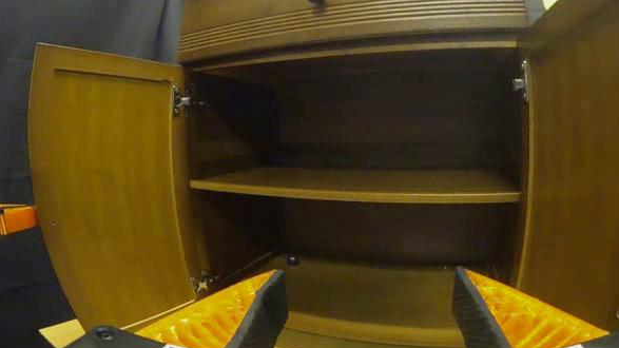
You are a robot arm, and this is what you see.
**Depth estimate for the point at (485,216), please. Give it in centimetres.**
71.8 cm

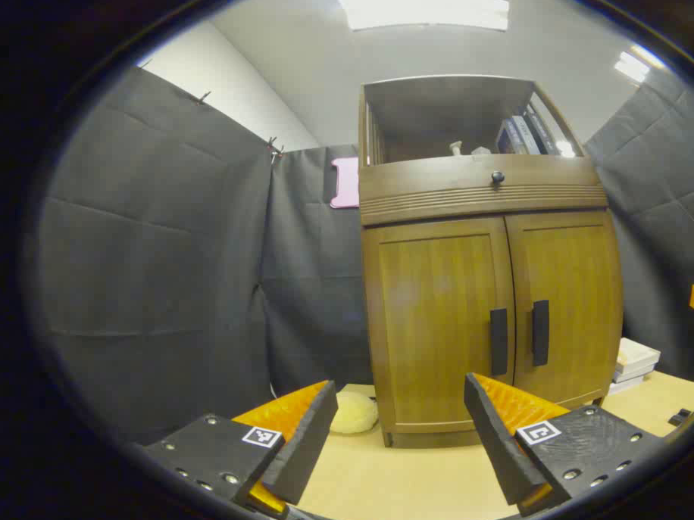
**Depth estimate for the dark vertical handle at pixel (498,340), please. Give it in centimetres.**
29.2 cm

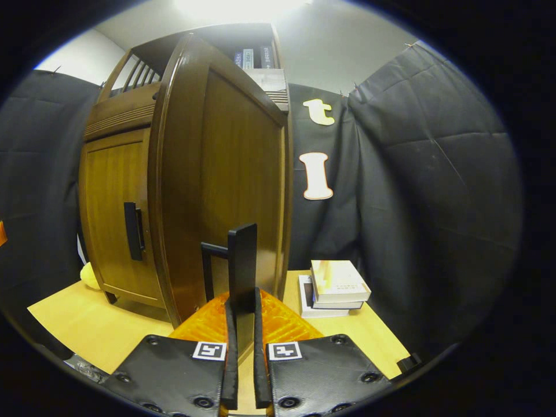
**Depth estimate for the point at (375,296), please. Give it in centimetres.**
80.4 cm

